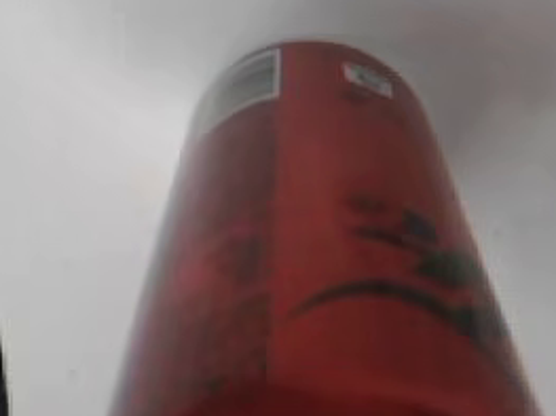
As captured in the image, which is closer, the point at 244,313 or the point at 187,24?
the point at 244,313

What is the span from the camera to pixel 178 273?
0.437 ft

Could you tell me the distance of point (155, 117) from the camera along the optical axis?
8.94 inches

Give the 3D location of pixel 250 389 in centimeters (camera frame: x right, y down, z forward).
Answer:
(-0.3, 1.8, 10.2)

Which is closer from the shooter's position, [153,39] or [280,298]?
[280,298]

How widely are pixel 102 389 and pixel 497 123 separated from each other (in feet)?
0.375

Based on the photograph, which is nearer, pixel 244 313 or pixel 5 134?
pixel 244 313

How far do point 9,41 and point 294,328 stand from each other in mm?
134

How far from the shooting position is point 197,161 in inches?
6.74

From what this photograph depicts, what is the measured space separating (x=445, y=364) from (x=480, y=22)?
0.411 ft

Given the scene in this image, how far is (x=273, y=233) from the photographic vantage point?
13.0 centimetres

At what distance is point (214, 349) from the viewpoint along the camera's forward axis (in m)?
0.111

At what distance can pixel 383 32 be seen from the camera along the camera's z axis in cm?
21.9

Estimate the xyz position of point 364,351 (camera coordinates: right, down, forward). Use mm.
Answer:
(9, 14, 106)

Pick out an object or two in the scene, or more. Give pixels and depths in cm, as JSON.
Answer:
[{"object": "cola can", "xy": [320, 317], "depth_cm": 11.2}, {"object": "white table", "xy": [15, 41], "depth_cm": 22.0}]

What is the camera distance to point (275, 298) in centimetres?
11.6

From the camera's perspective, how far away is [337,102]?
0.173 metres

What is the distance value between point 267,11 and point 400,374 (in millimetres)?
128
